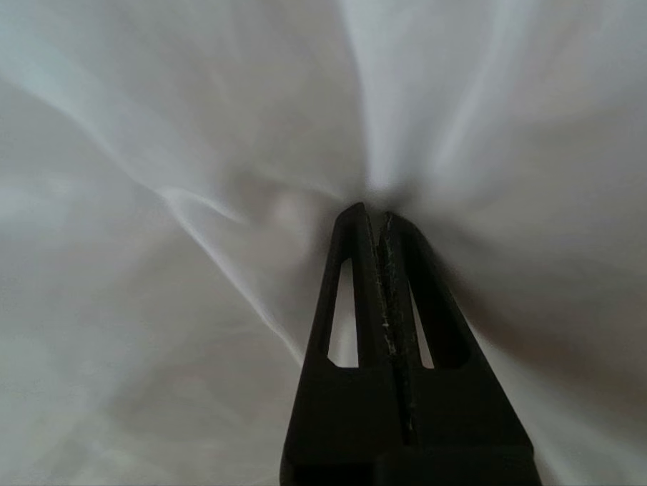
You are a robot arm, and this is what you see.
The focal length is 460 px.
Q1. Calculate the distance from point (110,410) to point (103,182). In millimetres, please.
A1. Best guess: 66 millimetres.

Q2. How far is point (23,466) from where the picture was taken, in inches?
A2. Around 5.6 inches.

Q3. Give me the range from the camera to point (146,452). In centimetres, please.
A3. Maybe 14.5 centimetres.

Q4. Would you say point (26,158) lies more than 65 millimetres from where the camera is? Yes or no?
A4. Yes

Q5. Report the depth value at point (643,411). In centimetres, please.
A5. Its depth is about 11.4 centimetres.

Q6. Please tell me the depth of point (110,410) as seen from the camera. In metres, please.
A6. 0.137 metres, roughly.

